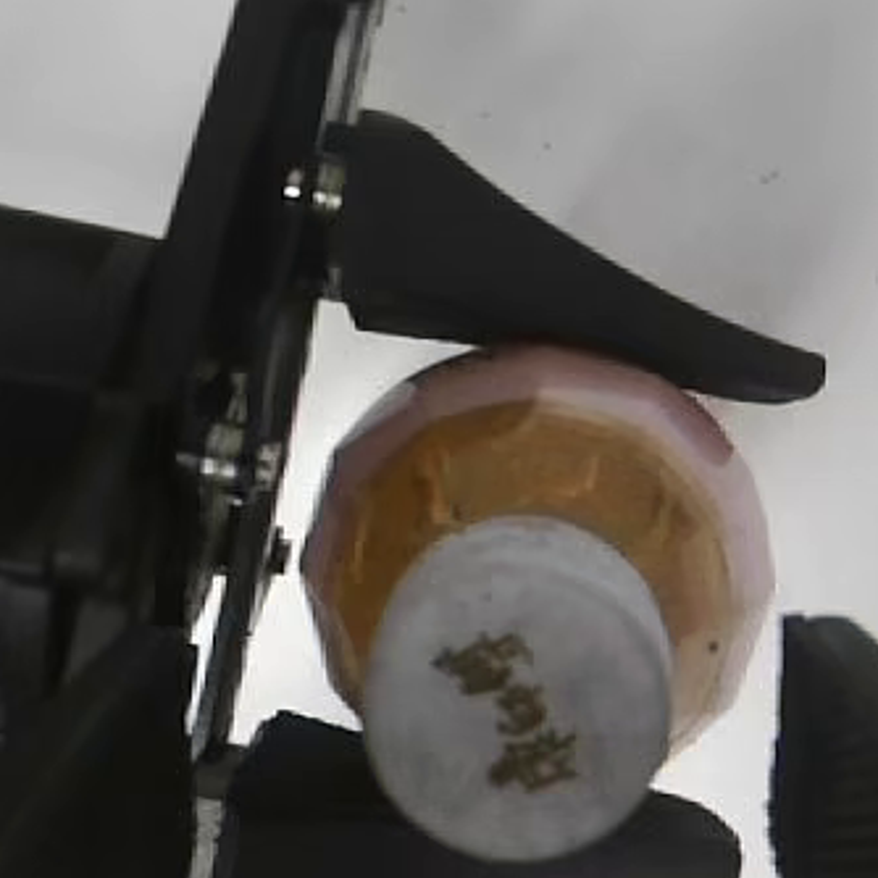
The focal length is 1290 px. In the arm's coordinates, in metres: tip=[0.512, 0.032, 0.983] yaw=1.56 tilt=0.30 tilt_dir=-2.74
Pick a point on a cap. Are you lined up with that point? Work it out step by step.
Cap: pixel (519, 687)
Where the gripper would land: (485, 721)
Offset right in the image ≈ 0.004 m
Offset up in the image ≈ 0.006 m
Image right, in the arm's axes = (cos(yaw), sin(yaw)) = (cos(1.56), sin(1.56)) = (0.011, 1.000)
Image up, in the arm's axes = (-sin(yaw), cos(yaw)) = (-1.000, 0.011)
Move = offset right × image right + offset up × image up = 0.004 × (0.011, 1.000) + 0.006 × (-1.000, 0.011) = (-0.006, 0.004) m
Goal = tip + move = (0.512, 0.032) + (-0.006, 0.004) = (0.506, 0.036) m
Length of the move = √((-0.006)² + 0.004²) = 0.007 m
Lined up (within 0.02 m)? 0.007 < 0.02, so yes
